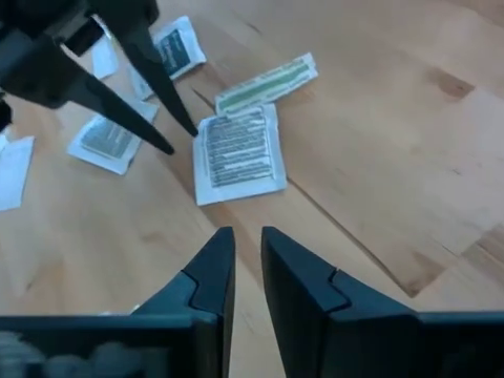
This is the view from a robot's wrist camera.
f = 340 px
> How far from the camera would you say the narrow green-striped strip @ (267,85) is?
About 0.196 metres.
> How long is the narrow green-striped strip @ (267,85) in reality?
About 0.062 metres.
